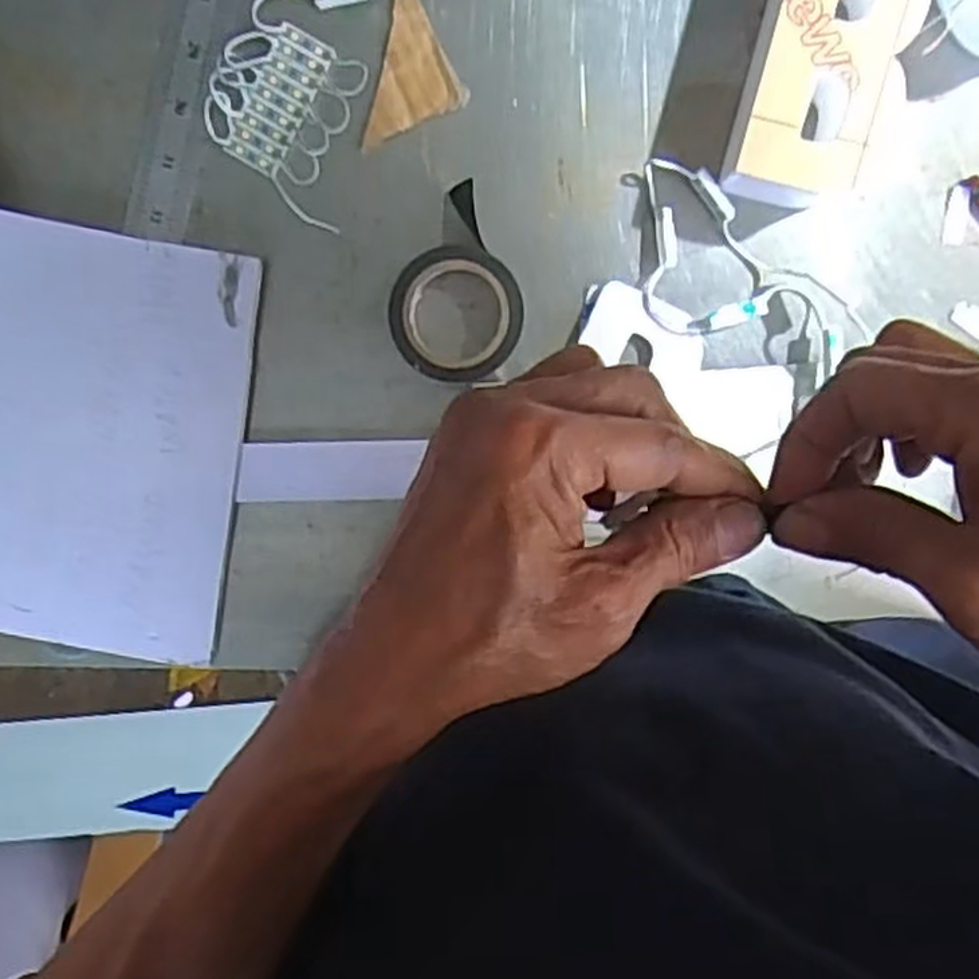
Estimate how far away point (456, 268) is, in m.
0.42
